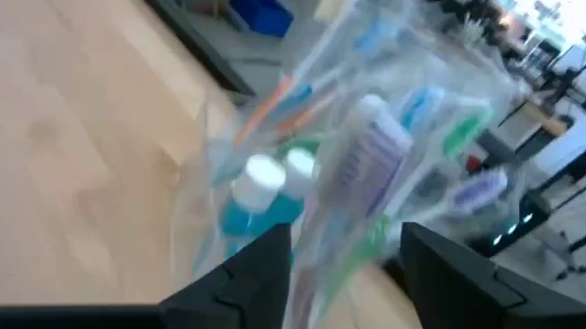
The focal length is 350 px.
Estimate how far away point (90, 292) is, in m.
0.18
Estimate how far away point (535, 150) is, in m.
2.20
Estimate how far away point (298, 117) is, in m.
0.23
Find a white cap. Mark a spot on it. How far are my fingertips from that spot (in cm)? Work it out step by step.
Where the fingertips would meet: pixel (346, 236), depth ≈ 10.9 cm
White cap: pixel (258, 185), depth ≈ 17.2 cm
Ahead = object depth - fingertip depth = 17.2 - 10.9 = 6.3 cm
Right of the fingertips ≈ -3.8 cm
Down from the fingertips ≈ -1.5 cm
Total distance = sqrt(ahead^2 + right^2 + down^2) = sqrt(6.3^2 + (-3.8)^2 + (-1.5)^2) = 7.5 cm
